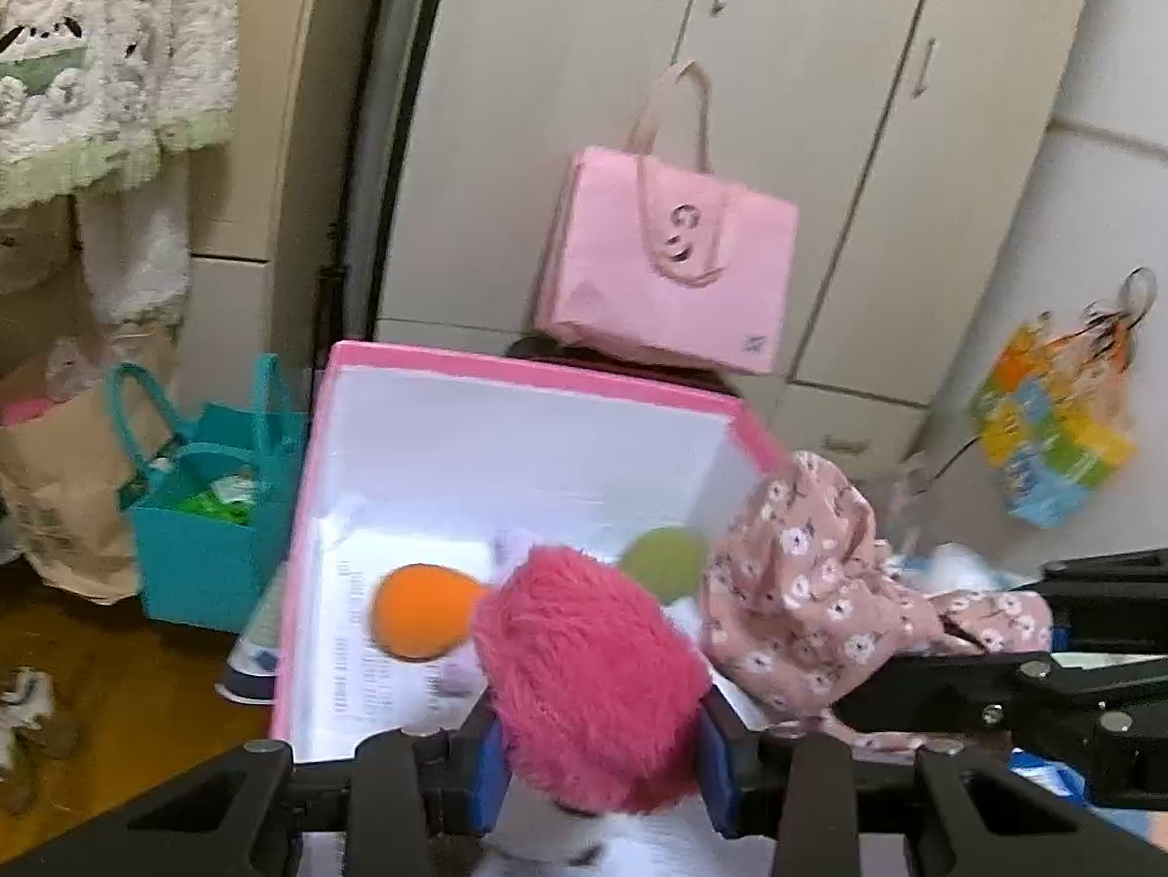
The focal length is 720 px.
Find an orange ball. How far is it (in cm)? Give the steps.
Location: (420, 612)
Opposite edges: (405, 659), (440, 566)
Apparent size = √((440 − 405)² + (659 − 566)²) = 99 px
Physical size ≈ 4.2 cm
Distance from the camera = focal length × physical size ÷ apparent size = 720 × 4.2 ÷ 99 = 30.5 cm
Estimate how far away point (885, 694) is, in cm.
14.8
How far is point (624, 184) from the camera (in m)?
0.868
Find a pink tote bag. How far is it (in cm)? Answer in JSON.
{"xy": [666, 264], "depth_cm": 90.1}
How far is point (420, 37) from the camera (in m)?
0.583
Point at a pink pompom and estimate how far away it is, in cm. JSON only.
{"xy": [597, 683], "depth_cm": 13.5}
